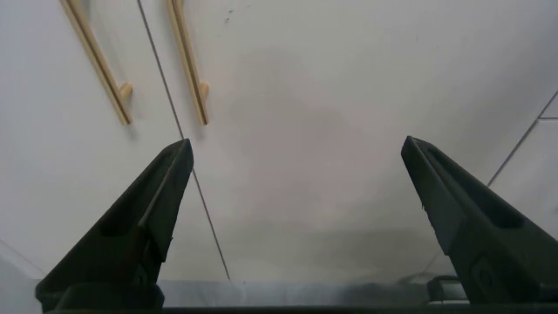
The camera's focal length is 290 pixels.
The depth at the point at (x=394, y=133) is 30.5 cm.
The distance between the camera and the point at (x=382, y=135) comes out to 30.8 cm.
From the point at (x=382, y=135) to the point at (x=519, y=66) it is 13.0 cm.
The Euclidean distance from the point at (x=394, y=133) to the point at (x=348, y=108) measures 6.4 cm.
